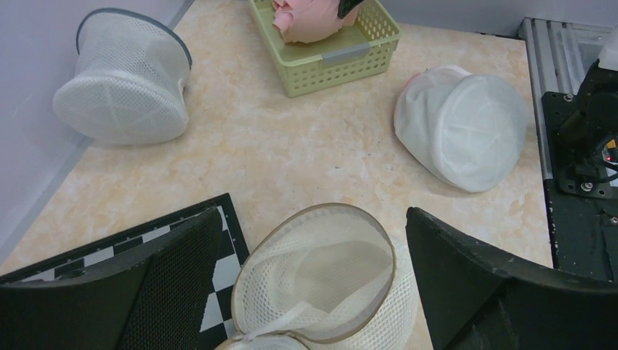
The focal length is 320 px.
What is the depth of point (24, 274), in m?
0.387
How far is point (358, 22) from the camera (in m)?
0.622
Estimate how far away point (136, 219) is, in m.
0.442
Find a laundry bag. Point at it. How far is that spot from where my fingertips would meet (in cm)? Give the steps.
Where the fingertips would meet: at (314, 216), depth ≈ 14.9 cm
Laundry bag: at (119, 102), depth ≈ 39.5 cm
Ahead = object depth - fingertip depth = 39.5 - 14.9 = 24.6 cm
Right of the fingertips ≈ -24.7 cm
Down from the fingertips ≈ -11.1 cm
Total distance = sqrt(ahead^2 + right^2 + down^2) = sqrt(24.6^2 + (-24.7)^2 + (-11.1)^2) = 36.6 cm
